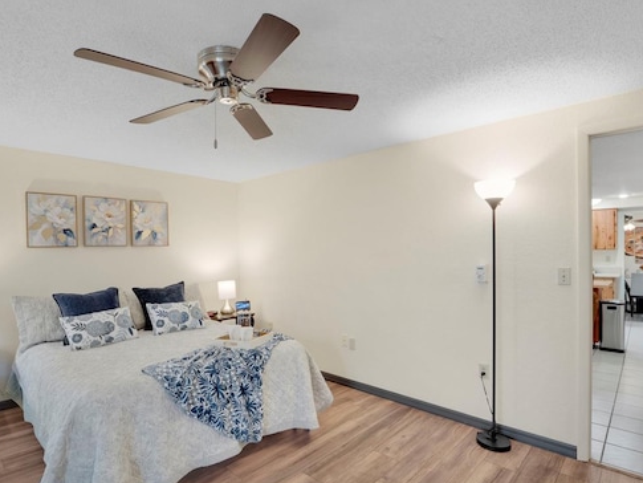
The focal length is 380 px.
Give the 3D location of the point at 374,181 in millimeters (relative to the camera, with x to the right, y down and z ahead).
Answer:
(493, -567, 3633)

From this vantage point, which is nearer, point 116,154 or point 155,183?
point 116,154

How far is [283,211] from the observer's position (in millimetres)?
4512

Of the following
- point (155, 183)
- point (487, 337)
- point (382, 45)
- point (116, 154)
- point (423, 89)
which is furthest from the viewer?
point (155, 183)

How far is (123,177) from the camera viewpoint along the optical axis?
13.1ft

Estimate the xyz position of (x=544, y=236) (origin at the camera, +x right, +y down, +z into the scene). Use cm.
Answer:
(155, -3, 273)

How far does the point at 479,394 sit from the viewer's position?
2.99 metres

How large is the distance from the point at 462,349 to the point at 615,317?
320 cm

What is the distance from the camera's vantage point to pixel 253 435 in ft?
8.02

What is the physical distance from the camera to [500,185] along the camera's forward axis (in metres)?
2.67

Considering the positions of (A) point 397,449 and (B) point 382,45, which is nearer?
(B) point 382,45

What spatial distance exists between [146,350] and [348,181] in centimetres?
238

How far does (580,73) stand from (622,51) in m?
0.24

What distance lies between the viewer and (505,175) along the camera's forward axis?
290cm

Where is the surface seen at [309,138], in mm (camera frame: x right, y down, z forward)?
(-108, -869, 3243)

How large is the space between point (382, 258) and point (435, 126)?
123 cm

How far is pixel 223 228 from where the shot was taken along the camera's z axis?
490 cm

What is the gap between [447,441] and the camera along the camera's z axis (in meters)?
2.79

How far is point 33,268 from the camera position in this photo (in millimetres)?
3393

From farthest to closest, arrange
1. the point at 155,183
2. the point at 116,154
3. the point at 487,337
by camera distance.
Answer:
the point at 155,183 → the point at 116,154 → the point at 487,337

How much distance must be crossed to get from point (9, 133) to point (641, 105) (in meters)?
4.43

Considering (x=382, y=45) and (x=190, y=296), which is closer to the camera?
(x=382, y=45)

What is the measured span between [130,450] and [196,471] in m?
0.60
